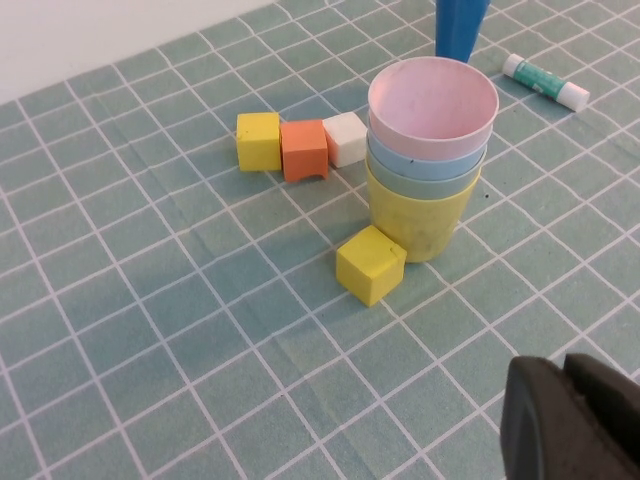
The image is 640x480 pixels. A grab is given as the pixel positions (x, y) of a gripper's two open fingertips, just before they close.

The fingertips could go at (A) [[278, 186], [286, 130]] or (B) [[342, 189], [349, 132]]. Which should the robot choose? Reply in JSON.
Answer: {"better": "A", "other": "slips"}

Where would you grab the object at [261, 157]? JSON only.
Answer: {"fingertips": [[231, 167], [332, 154]]}

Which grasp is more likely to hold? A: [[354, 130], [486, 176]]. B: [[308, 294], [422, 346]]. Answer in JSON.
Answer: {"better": "A", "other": "slips"}

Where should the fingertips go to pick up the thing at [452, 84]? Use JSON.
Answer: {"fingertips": [[365, 109], [500, 146]]}

